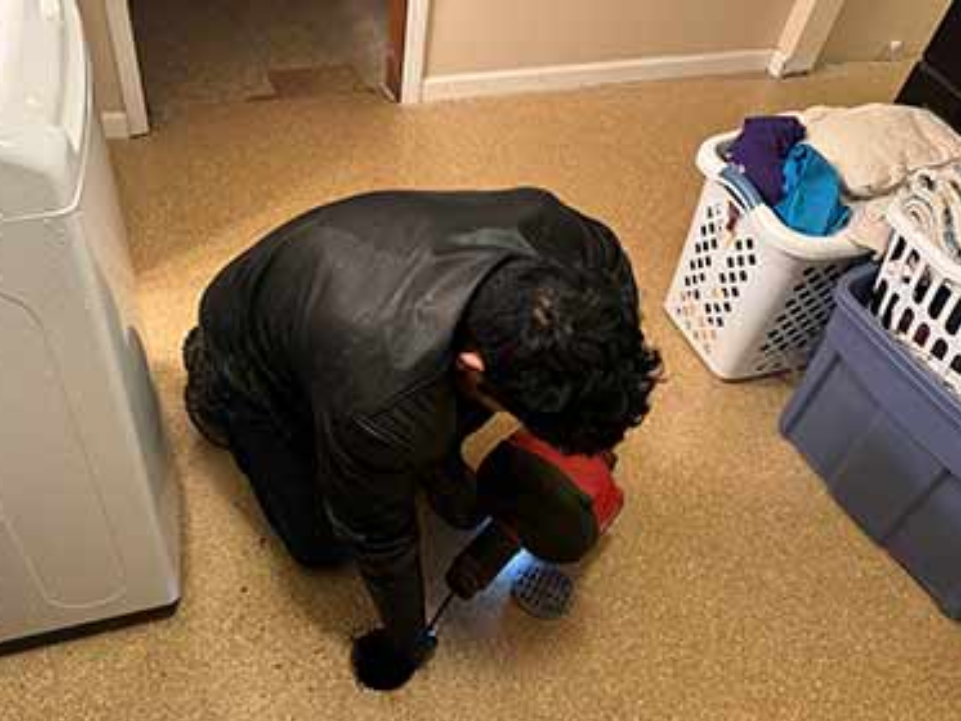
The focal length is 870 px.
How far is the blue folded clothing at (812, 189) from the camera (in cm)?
147.0
